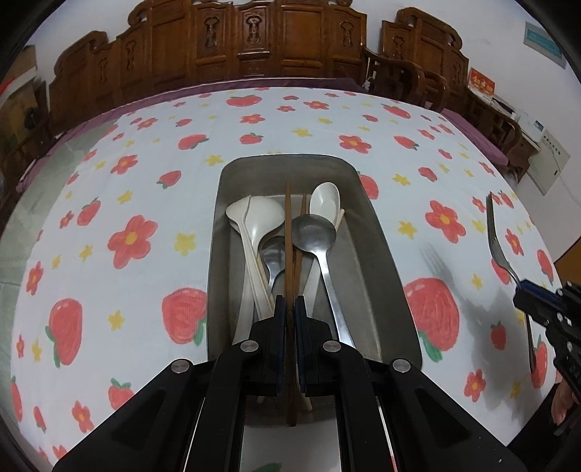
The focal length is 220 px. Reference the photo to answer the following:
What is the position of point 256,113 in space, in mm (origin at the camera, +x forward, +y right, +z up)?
(370, -64, 255)

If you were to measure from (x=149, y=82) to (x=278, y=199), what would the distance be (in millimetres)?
1269

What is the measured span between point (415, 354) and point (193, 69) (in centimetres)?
134.0

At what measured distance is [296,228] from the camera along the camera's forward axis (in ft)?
0.652

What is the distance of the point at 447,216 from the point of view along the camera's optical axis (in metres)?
0.248

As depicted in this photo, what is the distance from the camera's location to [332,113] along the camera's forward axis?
39.0 cm

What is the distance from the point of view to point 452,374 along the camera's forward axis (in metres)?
0.140

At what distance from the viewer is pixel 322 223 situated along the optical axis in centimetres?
20.4

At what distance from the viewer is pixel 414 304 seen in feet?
0.592

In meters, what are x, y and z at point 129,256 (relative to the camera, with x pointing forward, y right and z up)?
(0.191, -0.169, -0.010)

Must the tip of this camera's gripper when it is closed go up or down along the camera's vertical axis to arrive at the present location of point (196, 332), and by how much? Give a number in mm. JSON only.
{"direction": "down", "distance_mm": 33}

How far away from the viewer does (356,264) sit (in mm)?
200

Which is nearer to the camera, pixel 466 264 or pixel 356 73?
pixel 466 264

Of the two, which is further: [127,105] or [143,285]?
[127,105]

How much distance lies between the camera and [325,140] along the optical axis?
0.320 metres

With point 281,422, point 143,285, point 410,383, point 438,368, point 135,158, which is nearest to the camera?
point 410,383

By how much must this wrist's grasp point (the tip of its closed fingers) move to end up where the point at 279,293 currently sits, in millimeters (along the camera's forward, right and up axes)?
(46, -8, -2)

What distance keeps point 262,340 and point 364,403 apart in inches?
1.96

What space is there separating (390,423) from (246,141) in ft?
1.159

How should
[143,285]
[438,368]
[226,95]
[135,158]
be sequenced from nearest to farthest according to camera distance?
[438,368]
[143,285]
[135,158]
[226,95]

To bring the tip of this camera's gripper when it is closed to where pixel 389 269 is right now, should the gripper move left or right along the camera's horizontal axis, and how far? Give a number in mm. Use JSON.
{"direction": "right", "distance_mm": 71}

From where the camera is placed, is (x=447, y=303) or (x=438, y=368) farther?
(x=447, y=303)

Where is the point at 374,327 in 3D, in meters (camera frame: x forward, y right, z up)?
(0.167, 0.070, -0.066)

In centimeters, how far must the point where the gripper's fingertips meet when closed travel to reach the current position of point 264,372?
6.1

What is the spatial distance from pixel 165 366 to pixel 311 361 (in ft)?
0.448

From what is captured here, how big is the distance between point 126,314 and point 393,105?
2.343ft

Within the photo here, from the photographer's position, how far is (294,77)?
0.886 m
